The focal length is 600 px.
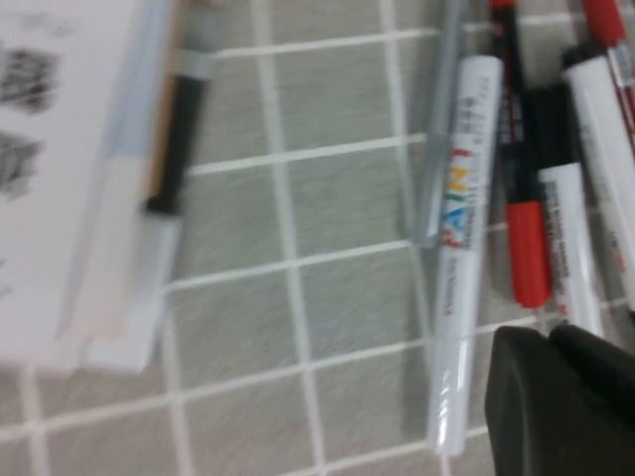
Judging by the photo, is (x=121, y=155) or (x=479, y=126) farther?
(x=479, y=126)

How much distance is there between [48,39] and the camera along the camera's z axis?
0.193 meters

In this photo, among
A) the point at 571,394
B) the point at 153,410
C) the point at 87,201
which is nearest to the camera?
the point at 571,394

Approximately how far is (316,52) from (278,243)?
73 mm

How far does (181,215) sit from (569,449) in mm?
170

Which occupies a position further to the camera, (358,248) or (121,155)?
(358,248)

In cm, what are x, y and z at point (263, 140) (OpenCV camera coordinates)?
(-1.8, -3.9, 22.2)

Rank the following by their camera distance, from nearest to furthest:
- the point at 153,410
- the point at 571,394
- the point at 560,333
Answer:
the point at 571,394 → the point at 560,333 → the point at 153,410

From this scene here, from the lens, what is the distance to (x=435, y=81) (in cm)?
23.4

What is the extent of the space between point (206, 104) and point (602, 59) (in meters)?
0.149

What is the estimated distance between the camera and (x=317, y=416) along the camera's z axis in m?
0.225

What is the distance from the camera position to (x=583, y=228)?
226 mm

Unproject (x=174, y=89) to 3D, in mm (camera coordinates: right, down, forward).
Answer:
(-48, -56, 214)

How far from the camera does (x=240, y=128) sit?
221 mm

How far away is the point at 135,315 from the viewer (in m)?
0.211

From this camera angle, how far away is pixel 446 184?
0.225 metres

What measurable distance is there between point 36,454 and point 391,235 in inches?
5.84

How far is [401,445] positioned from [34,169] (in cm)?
16.2

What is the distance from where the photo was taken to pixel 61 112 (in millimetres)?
192

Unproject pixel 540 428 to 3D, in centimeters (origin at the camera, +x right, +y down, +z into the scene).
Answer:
(2.8, 2.3, 7.5)

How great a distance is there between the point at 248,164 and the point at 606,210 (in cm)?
13.7

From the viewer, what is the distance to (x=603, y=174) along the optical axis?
0.229 m

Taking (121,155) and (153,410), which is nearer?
(121,155)
